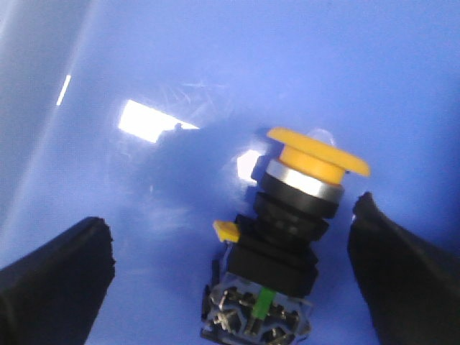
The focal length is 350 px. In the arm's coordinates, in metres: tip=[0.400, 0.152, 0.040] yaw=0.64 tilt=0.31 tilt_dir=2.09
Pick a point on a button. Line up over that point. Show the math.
Button: pixel (264, 302)
Spot straight below the gripper: (228, 256)
Gap right in the image ≈ 0.012 m
Gap up in the image ≈ -0.015 m
Image right, in the arm's axes = (cos(yaw), sin(yaw)) = (cos(0.64), sin(0.64)) = (0.802, 0.597)
Image up, in the arm's axes = (-sin(yaw), cos(yaw)) = (-0.597, 0.802)
Move = gap right × image right + gap up × image up = 0.012 × (0.802, 0.597) + (-0.015) × (-0.597, 0.802) = (0.019, -0.005) m
Target = tip + move = (0.400, 0.152) + (0.019, -0.005) = (0.419, 0.147) m
Distance to move = √(0.019² + (-0.005)²) = 0.01965 m
Lined up to begin with (within 0.02 m)? 0.01965 < 0.02, so yes
